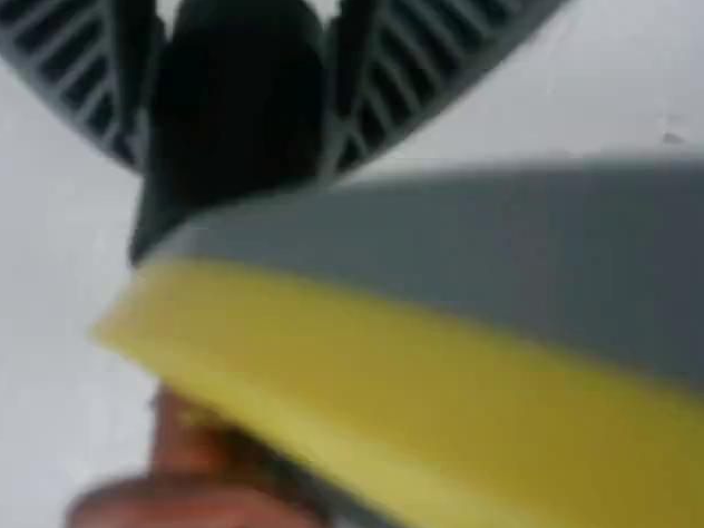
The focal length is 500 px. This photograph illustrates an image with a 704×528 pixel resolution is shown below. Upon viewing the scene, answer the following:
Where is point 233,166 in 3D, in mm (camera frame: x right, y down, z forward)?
(-17, -14, 73)

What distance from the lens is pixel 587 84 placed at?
34.9cm

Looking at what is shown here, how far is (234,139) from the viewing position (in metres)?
0.074

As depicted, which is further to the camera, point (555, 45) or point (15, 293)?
point (555, 45)

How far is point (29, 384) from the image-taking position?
218mm

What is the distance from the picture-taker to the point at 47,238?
255mm

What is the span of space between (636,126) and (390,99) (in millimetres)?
345

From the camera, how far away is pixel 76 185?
274mm

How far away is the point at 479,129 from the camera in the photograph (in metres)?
0.334

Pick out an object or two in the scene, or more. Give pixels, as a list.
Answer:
- black sleeve (234, 88)

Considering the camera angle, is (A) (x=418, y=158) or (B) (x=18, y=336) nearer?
(B) (x=18, y=336)

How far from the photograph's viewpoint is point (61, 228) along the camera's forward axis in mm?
259

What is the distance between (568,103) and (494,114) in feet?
0.181

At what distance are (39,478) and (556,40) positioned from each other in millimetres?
387

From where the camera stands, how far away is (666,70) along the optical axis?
354 millimetres

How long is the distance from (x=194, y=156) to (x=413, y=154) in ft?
0.839

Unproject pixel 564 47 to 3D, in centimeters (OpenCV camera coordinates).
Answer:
(14.8, -15.1, 34.8)
